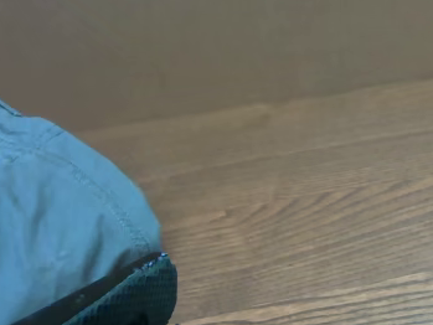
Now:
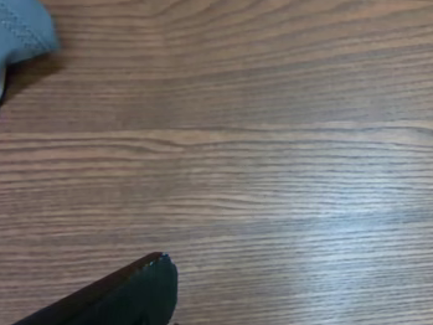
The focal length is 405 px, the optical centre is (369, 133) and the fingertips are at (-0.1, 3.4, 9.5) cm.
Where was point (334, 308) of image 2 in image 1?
out of view
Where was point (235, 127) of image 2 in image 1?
[308, 297]
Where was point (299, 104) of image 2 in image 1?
[368, 267]
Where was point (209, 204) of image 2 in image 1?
out of view
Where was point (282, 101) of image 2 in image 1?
[351, 267]
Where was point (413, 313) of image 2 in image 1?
out of view
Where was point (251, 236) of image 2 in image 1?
out of view
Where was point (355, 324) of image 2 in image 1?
out of view
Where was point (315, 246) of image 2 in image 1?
out of view
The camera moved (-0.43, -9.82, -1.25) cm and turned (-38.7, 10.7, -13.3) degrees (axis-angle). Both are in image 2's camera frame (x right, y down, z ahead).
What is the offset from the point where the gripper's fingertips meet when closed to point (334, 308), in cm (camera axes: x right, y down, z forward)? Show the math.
Same point in image 1: out of view, so can't triangulate
Depth by eye ≈ 26.7 cm
Right of the camera = (x − centre x) × depth ÷ focal length = (334 − 369) × 26.7 ÷ 405 = -2.3 cm
Down from the camera = (y − centre y) × depth ÷ focal length = (308 − 133) × 26.7 ÷ 405 = 11.5 cm
From the fingertips = (right, down, depth) − fingertips = (-2.3, 11.5, 26.7) − (-0.1, 3.4, 9.5) = (-2.2, 8.1, 17.2) cm
Between the fingers? no
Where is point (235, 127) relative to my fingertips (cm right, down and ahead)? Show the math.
Same point in image 1: (308, 297)
Lens distortion: small
Without the rotation = (308, 297) rotated by (38.7, -10.7, 13.3) degrees = (223, -14)
Shift in y = -14 − 127 = -141 px
Pixels from centre = -14 − 133 = -147 px
Depth = (focal length × move down − pixels from centre × move ahead) ÷ shift = (405 × (-9.82) − (-147) × (-1.25)) ÷ (-141) = (-3977.1 − 183.75) ÷ (-141) = -4160.85 ÷ (-141) = 29.5 cm
Right of the camera ≈ -9.9 cm
Down from the camera ≈ -0.5 cm
From the fingertips = (right, down, depth) − fingertips = (-9.9, -0.5, 29.5) − (-0.1, 3.4, 9.5) = (-9.8, -3.9, 20.0) cm
Between the fingers? no
